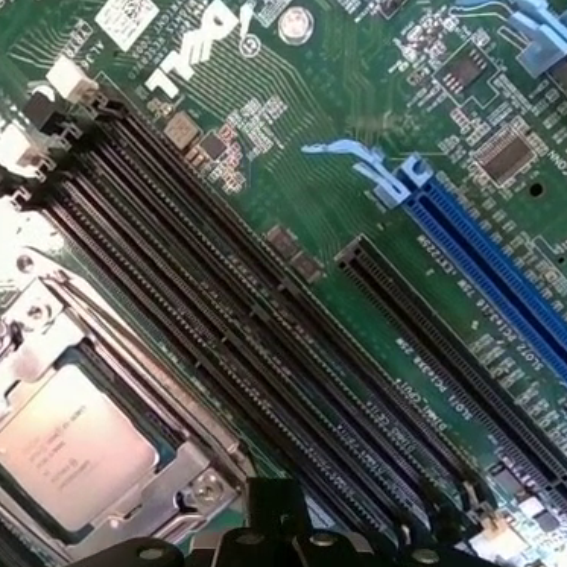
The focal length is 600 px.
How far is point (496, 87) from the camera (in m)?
0.133
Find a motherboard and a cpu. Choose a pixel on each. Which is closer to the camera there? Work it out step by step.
Motherboard: at (374, 155), depth ≈ 12.7 cm
Cpu: at (72, 443), depth ≈ 17.2 cm
Depths: 12.7 < 17.2
Closer: motherboard
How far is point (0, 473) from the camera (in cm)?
18.4
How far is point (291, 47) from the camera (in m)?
0.140
